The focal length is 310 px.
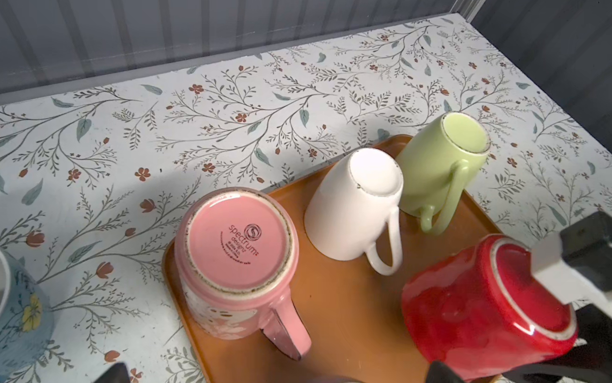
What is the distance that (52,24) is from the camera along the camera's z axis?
0.349 meters

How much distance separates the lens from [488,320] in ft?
0.708

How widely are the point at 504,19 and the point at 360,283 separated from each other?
0.651m

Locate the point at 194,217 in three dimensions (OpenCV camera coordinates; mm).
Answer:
(-76, 17, 207)

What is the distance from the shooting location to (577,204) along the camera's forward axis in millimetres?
501

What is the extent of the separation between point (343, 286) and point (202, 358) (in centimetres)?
15.4

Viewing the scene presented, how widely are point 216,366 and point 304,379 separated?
0.080m

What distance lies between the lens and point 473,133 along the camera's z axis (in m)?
0.353

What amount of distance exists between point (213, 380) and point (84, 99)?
1.130ft

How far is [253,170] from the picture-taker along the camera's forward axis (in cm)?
38.6

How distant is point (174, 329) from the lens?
27.6 cm

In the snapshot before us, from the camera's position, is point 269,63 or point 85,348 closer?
point 85,348

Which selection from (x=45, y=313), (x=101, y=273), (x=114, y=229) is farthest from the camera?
(x=114, y=229)

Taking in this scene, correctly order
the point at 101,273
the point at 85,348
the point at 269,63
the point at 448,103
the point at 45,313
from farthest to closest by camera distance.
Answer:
1. the point at 448,103
2. the point at 269,63
3. the point at 101,273
4. the point at 85,348
5. the point at 45,313

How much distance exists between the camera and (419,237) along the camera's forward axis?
39.5 cm

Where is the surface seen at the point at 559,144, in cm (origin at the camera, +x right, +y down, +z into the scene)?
(41.5, -7.1, 56.6)

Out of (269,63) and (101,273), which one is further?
(269,63)

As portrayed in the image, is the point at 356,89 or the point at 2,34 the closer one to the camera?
the point at 2,34

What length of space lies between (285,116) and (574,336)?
0.357m

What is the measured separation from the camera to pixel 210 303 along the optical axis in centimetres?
19.2

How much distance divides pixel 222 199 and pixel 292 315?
9.5 cm

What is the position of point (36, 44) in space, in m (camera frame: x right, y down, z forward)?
(-0.327, -0.167, 0.355)

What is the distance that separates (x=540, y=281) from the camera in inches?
8.13
